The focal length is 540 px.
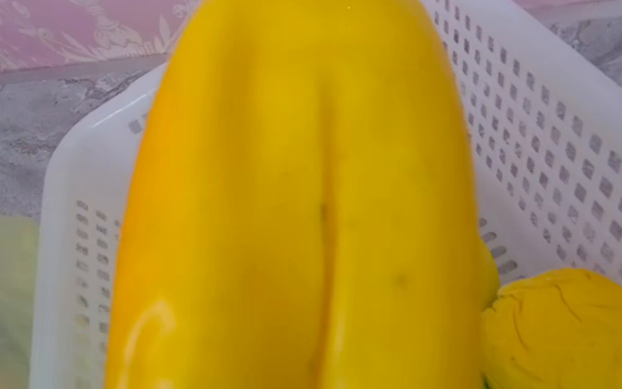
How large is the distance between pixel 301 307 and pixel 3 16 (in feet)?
2.233

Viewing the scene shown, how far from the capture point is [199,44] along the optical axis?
0.066 meters

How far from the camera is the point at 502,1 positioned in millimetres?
252

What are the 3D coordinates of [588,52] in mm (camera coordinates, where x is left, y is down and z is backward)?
(-183, -90, -353)

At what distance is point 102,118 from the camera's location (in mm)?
329

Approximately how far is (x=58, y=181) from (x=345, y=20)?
0.302 meters

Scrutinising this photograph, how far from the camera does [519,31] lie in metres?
0.239

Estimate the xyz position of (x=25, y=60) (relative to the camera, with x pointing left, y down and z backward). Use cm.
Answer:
(36.7, -16.2, -66.1)

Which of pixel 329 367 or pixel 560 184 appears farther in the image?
pixel 560 184

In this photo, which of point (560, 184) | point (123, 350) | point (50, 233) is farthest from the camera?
point (50, 233)

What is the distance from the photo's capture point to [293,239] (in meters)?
0.061

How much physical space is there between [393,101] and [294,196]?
0.016 metres

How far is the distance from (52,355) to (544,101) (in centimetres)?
23.9

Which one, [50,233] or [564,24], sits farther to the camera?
[564,24]

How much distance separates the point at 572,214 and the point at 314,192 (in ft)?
0.696

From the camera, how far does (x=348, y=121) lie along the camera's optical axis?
0.064 meters

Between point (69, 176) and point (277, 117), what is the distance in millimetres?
303

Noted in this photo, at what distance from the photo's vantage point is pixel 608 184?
21.6cm

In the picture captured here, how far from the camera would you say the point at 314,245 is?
6.2cm

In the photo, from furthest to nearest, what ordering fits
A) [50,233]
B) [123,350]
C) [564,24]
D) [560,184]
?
[564,24], [50,233], [560,184], [123,350]

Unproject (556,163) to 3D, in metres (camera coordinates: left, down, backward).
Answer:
(-0.106, -0.014, -0.237)

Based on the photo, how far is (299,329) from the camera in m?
0.060
